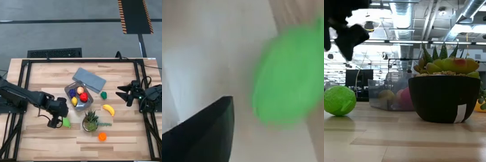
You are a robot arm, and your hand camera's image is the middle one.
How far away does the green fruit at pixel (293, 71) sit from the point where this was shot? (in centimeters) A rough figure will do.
16 cm.
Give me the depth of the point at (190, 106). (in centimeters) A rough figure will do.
21 cm.
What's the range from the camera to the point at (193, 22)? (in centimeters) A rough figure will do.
21 cm.
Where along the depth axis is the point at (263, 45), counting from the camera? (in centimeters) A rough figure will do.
21 cm.
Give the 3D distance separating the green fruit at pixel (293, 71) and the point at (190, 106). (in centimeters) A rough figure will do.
9 cm.
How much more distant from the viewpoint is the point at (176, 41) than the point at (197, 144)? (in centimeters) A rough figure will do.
14 cm.
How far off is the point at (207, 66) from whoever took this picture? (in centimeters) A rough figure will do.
21 cm.
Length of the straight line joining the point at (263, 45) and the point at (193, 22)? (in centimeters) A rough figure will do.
5 cm.
